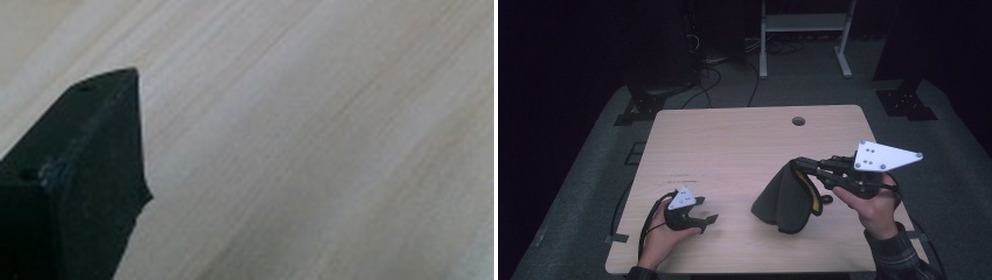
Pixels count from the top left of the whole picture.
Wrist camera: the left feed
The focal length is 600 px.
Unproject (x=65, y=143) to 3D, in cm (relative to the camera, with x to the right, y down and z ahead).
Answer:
(-2.3, 0.0, 7.7)

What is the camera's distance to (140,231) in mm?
132

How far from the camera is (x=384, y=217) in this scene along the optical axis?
13.2 cm

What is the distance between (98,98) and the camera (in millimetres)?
87

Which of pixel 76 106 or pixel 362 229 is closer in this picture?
pixel 76 106

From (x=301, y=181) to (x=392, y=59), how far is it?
4.2 centimetres

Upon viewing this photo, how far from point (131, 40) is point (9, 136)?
38 mm

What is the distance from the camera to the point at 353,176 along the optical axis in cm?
13.7

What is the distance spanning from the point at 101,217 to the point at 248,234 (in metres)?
0.051

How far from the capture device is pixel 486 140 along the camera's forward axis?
140 mm

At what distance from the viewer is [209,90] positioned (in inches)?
5.81

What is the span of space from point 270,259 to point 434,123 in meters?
0.051

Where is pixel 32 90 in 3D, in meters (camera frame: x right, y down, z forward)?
(-0.052, -0.012, 0.148)

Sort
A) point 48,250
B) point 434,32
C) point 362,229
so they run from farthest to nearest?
1. point 434,32
2. point 362,229
3. point 48,250

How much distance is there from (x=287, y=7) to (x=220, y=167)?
0.164 ft

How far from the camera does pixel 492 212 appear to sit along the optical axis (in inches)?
5.21

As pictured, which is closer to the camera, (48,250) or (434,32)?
(48,250)

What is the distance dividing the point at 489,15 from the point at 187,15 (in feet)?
0.269

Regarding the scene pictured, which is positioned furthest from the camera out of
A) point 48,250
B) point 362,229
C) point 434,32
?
point 434,32

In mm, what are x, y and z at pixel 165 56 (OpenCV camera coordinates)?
(-21, -21, 152)

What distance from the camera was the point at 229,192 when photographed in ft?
0.445

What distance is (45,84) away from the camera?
0.149m
